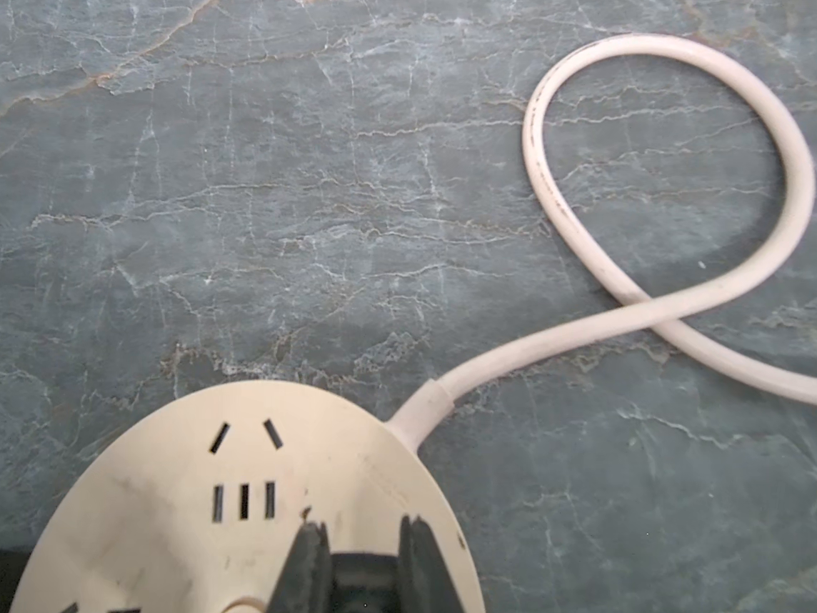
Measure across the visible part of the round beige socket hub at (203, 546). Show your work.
Actual span: about 10.0 cm
Edge pixels: (24, 574), (449, 508)
Apparent span = sqrt((449 - 24)^2 + (574 - 508)^2) = 430 px
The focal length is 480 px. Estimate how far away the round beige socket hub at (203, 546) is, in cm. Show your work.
Distance from the camera = focal length * actual span / apparent span = 480 * 10.0 / 430 = 11.2 cm
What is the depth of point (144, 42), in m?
0.217
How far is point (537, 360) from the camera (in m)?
0.153
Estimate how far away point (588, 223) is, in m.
0.170
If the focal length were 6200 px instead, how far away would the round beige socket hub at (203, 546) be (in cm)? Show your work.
Distance from the camera = focal length * actual span / apparent span = 6200 * 10.0 / 430 = 144.2 cm
